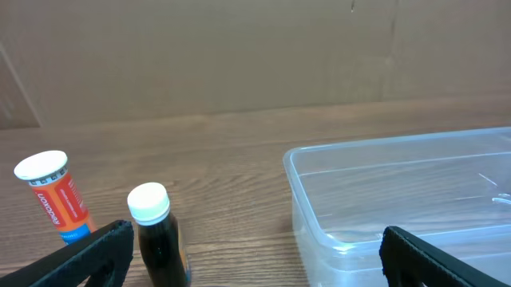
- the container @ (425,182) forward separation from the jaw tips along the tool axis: 208 millimeters
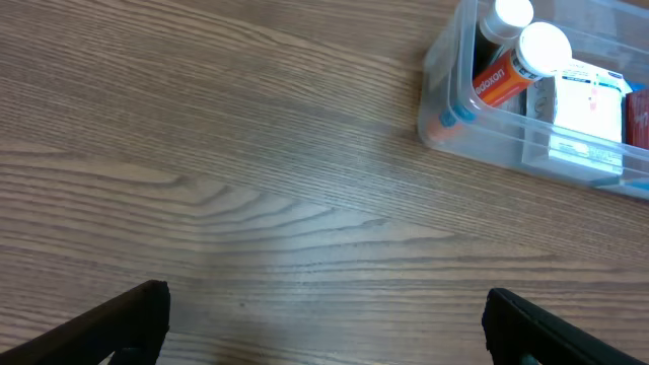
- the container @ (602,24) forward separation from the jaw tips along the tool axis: 248 millimeters
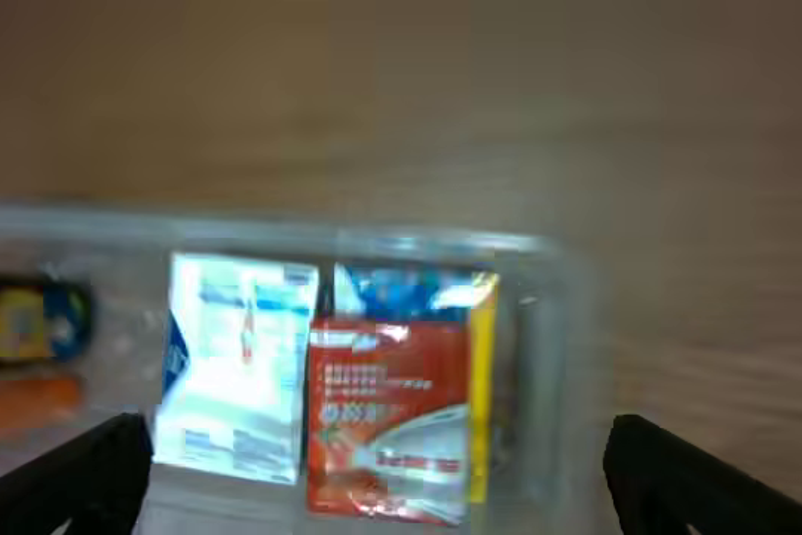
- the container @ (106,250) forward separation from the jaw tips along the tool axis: 208 millimeters
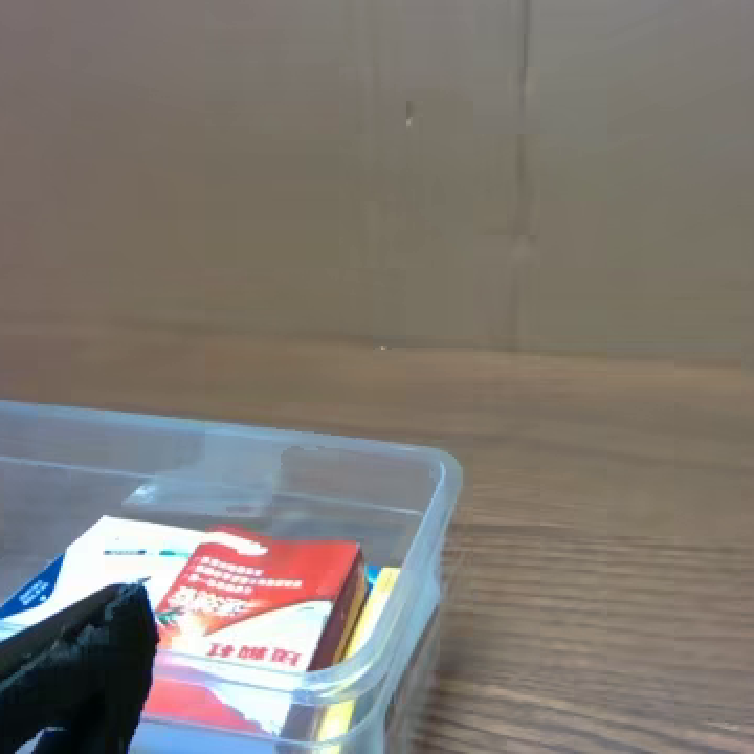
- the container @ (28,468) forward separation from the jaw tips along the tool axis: 234 millimeters
